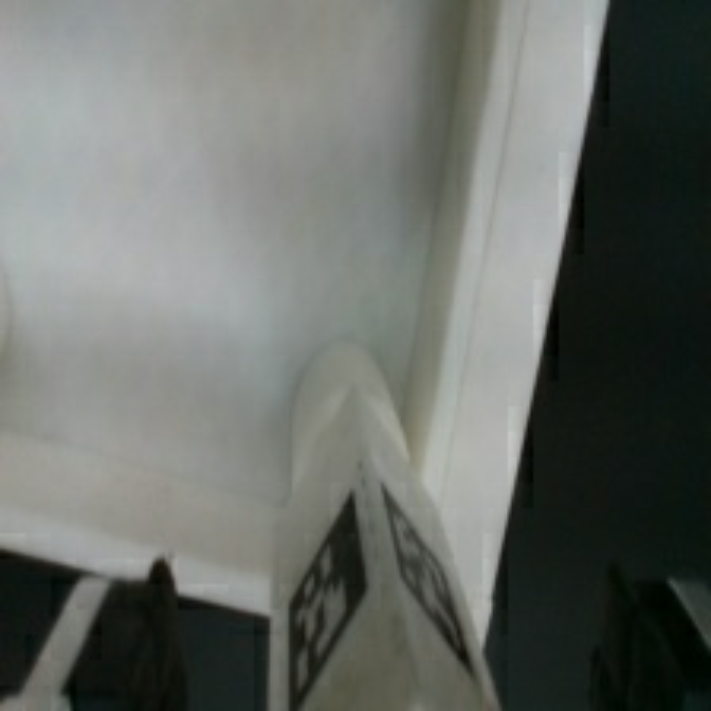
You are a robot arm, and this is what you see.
- the spot at pixel <588, 166> depth (from camera): 164 mm.
- distance from camera to the spot at pixel <525, 268>: 137 mm.
- sensor-to-spot at pixel <518, 630> distance: 190 mm.
- Distance (the spot at pixel <525, 268>, the spot at pixel <188, 99>): 99 mm.
- the spot at pixel <588, 166> to the spot at pixel <303, 411> straight line: 102 mm.
- depth to the spot at pixel <414, 188>: 157 mm.
- the spot at pixel <188, 99> z-depth: 144 mm.
